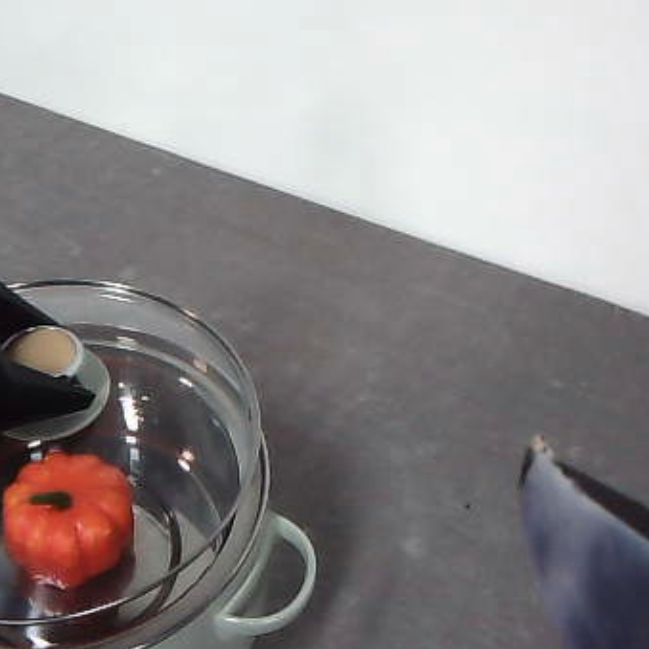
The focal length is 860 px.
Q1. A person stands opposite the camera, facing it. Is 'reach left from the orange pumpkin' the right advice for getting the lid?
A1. Yes.

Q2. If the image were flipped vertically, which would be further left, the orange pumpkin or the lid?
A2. The orange pumpkin.

